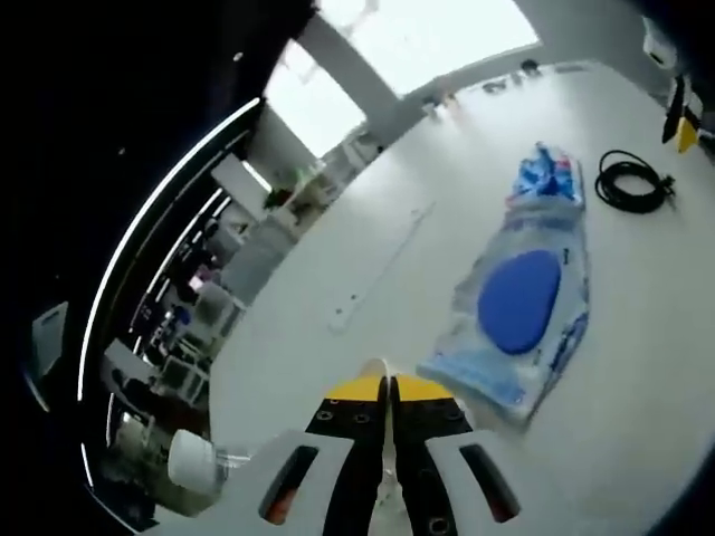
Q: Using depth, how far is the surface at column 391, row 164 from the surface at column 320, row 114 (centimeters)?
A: 321.3 cm
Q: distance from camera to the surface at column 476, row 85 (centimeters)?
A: 116.3 cm
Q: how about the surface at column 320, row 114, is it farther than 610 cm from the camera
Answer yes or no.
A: no
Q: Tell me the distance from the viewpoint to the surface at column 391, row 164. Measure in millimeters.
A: 802 mm
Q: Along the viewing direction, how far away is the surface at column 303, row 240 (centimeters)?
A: 87.1 cm
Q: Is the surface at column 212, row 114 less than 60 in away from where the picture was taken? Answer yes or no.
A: no
